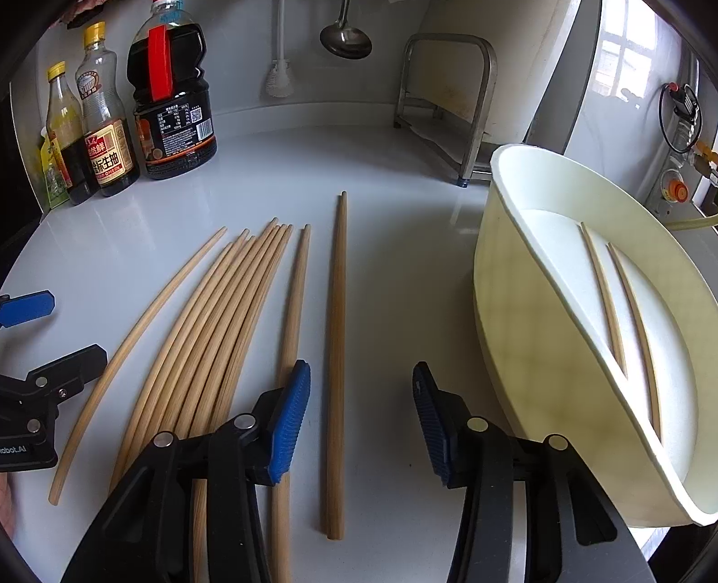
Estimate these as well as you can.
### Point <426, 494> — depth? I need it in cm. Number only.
9.2

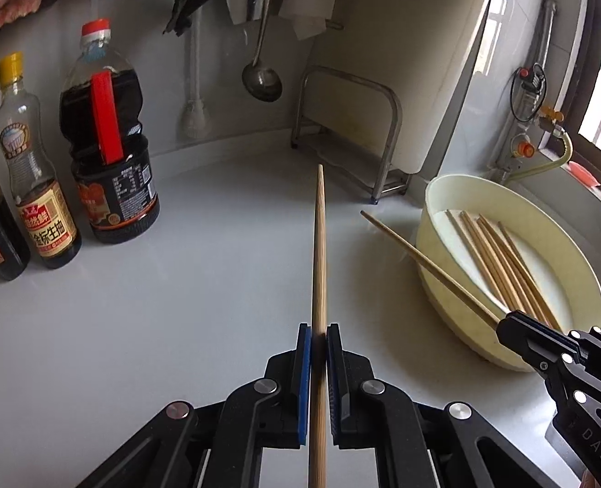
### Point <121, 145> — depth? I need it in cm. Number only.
23.6

